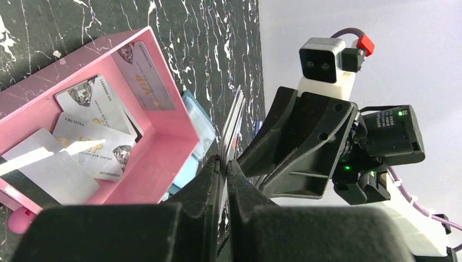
<question>In the real world, how long is the white credit card near (101, 155) in meters? Return JSON.</question>
<answer>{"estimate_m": 0.083}</answer>
<question>Width across the white credit card near (101, 155), please. Measure in meters. Return JSON.</question>
<answer>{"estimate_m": 0.045}</answer>
